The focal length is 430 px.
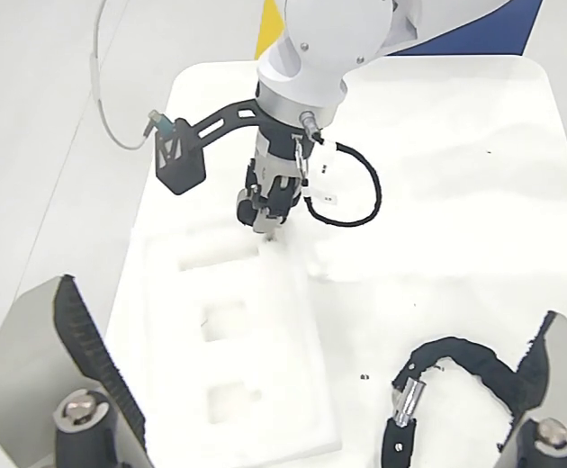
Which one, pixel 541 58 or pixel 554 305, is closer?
pixel 554 305

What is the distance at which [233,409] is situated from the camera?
1.377ft

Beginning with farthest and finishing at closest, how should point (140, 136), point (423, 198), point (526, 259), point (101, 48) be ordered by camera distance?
1. point (101, 48)
2. point (140, 136)
3. point (423, 198)
4. point (526, 259)

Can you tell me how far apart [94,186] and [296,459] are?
1.29 meters

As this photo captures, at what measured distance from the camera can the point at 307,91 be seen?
0.36 m

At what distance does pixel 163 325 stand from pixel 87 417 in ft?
1.35

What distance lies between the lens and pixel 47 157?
157.6 cm

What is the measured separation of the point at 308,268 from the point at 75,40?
1.85 m

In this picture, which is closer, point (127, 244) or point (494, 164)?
point (494, 164)

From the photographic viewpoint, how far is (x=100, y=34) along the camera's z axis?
76.05 inches

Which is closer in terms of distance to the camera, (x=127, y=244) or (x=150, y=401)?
(x=150, y=401)

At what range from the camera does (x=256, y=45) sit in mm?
1777

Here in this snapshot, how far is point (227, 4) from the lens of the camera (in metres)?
1.94

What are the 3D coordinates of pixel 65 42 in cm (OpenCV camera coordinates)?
(-90.1, -78.7, 193.5)

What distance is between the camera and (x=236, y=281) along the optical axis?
501mm

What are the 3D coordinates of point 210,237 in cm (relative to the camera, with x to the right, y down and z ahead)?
(-8.9, 0.5, 54.0)

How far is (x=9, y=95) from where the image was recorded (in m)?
1.79

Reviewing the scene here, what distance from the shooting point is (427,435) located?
0.40m

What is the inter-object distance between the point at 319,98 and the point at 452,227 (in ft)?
0.89

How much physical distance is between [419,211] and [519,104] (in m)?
0.25

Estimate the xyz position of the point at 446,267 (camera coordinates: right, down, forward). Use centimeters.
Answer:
(19.8, 4.0, 50.9)

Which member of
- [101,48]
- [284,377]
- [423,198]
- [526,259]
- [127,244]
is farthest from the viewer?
[101,48]

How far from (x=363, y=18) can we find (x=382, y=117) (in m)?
0.36
